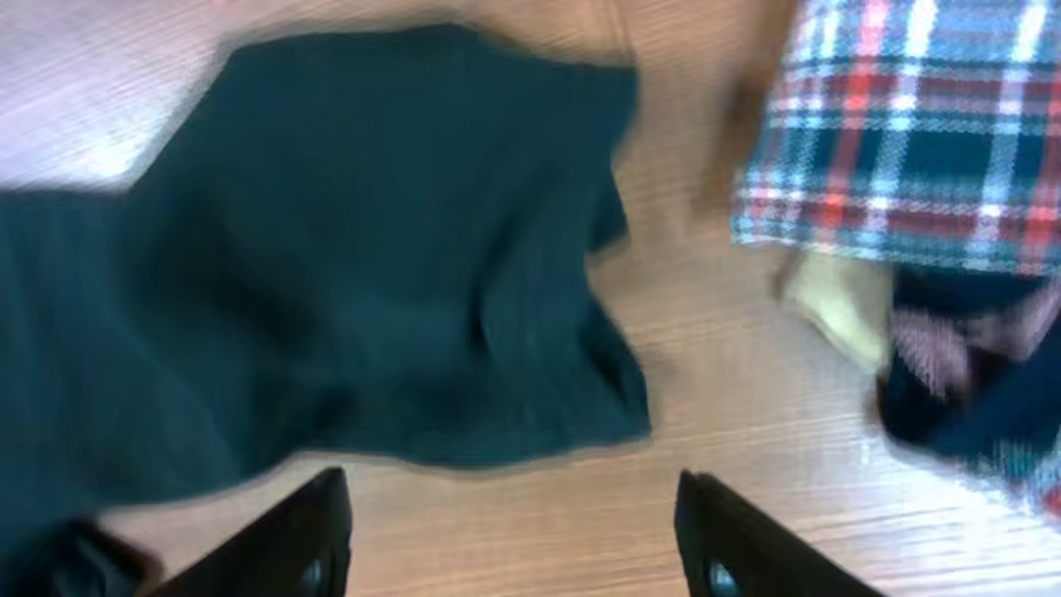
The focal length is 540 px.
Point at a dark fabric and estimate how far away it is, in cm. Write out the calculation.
Position in the image: (319, 297)
Edges: (283, 40), (337, 450)
Apparent size = sqrt((337 - 283)^2 + (450 - 40)^2) = 414 px
Actual size ≈ 16.9 cm
Distance from the camera = focal length * actual size / apparent size = 540 * 16.9 / 414 = 22.0 cm
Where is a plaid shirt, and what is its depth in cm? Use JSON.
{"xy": [904, 173], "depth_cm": 15.4}
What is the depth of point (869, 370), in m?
0.199
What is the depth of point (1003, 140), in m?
0.147
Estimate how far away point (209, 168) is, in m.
0.216
